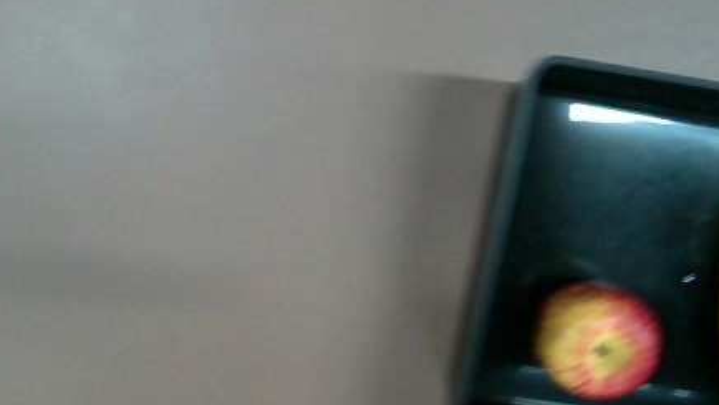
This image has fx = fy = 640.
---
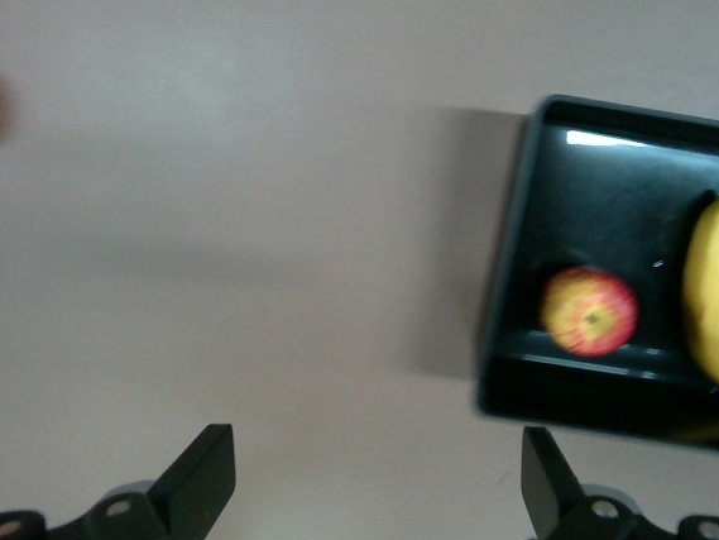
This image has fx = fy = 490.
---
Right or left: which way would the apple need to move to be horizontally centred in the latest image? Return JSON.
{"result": "left"}
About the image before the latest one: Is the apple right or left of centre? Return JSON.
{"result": "right"}
